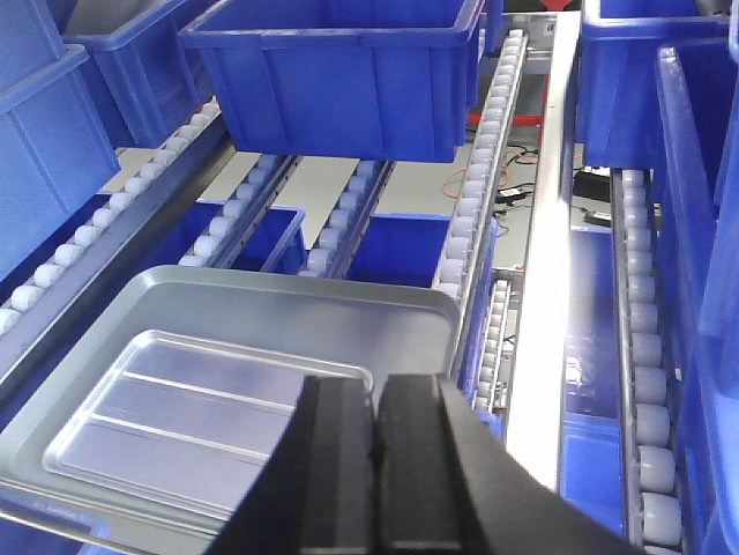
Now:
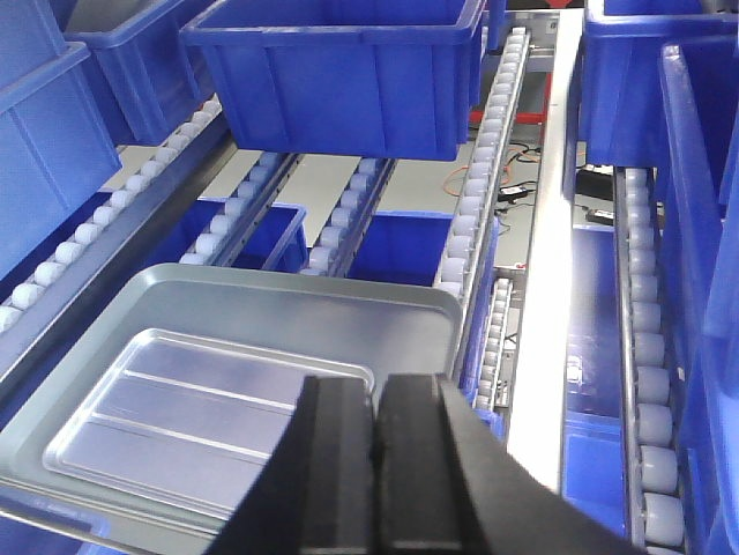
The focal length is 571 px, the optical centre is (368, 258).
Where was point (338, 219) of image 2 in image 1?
[337, 220]
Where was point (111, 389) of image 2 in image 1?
[110, 390]
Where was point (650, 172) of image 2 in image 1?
[647, 174]
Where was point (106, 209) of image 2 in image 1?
[106, 211]
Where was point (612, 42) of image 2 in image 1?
[608, 44]
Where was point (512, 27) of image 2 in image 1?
[509, 29]
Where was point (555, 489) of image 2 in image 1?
[554, 489]
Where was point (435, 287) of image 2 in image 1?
[434, 288]
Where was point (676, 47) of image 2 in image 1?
[671, 50]
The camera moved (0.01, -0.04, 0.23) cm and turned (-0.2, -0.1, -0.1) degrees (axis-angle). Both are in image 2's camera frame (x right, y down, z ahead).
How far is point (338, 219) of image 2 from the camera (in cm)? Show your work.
Match in image 1: (337, 220)
Lens distortion: small
Corrected for the turn = (337, 220) rotated by (0.2, 0.1, 0.1) degrees = (338, 218)
Shift in y = 218 − 219 = -1 px, too small to triangulate
Estimated depth ≈ 68.7 cm
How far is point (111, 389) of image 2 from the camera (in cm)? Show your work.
Match in image 1: (110, 390)
Lens distortion: small
Corrected for the turn = (110, 390) rotated by (0.2, 0.1, 0.1) degrees = (111, 387)
Shift in y = 387 − 389 = -2 px, too small to triangulate
Estimated depth ≈ 48.1 cm
